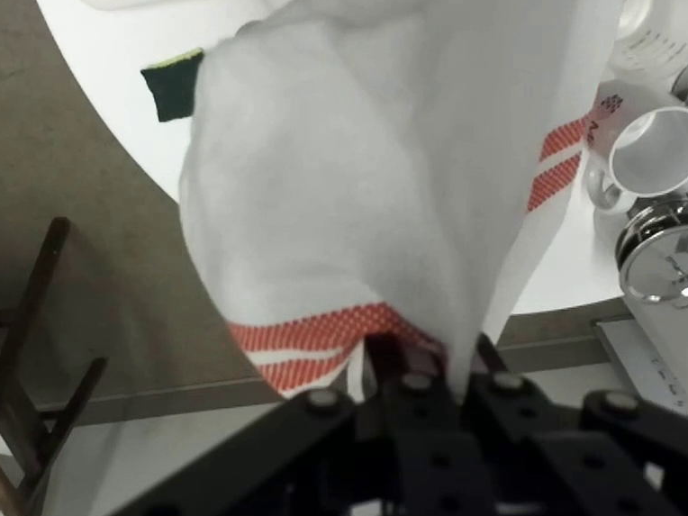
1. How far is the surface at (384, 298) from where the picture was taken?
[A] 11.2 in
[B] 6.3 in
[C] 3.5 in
B
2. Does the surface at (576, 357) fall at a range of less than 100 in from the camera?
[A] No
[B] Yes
B
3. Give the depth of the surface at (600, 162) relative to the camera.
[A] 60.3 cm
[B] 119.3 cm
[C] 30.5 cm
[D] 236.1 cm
A
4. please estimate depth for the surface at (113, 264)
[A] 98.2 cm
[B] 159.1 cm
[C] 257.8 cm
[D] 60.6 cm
B
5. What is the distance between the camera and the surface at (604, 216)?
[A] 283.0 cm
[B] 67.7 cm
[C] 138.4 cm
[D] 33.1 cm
B
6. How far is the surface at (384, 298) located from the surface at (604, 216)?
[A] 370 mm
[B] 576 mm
B
